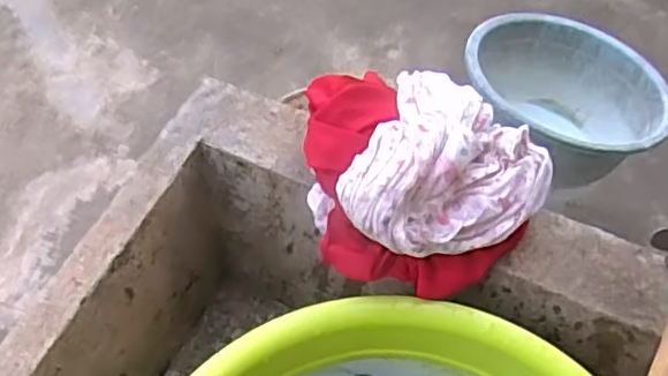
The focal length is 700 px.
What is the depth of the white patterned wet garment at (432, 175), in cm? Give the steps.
Edge pixels: (376, 125), (533, 215)
Real size ≈ 15.4 cm
Size in pixels = √((533 − 376)² + (215 − 125)²) = 181 px
Distance = focal length × real size / size in pixels = 700 × 15.4 / 181 = 59.6 cm
